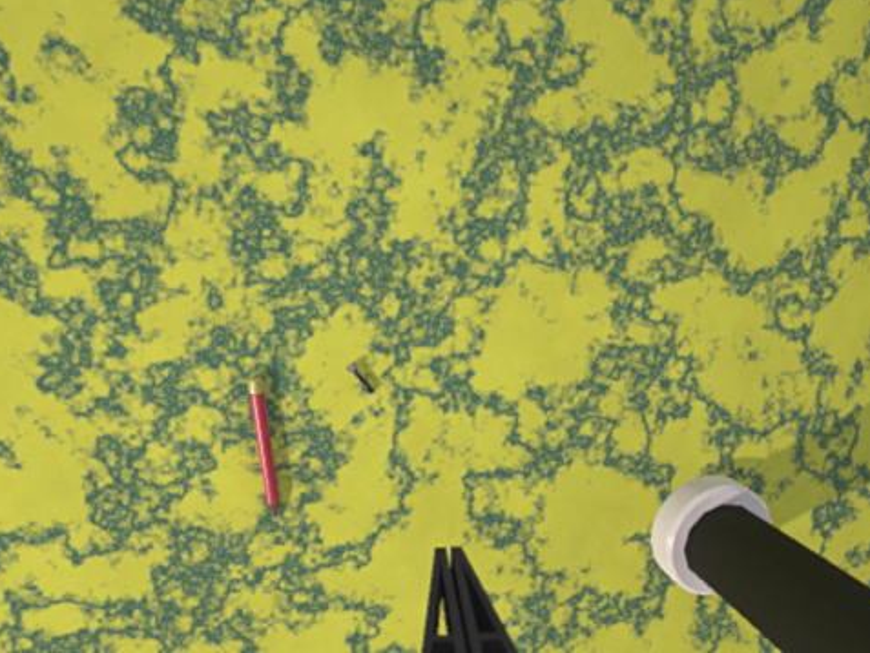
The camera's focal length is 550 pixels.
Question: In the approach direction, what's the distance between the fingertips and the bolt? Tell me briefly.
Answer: Estimated 23.4 centimetres.

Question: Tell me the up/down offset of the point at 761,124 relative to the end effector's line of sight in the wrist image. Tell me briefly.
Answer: Just 16.3 centimetres up.

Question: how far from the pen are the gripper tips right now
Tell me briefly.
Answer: Estimated at 24.6 centimetres.

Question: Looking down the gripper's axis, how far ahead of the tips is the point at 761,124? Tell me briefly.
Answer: About 27.4 centimetres, forward only.

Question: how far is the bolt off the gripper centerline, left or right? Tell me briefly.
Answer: Around 3.5 centimetres to the left.

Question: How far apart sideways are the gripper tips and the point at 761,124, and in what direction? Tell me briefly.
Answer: From here, 24.1 centimetres to the right.

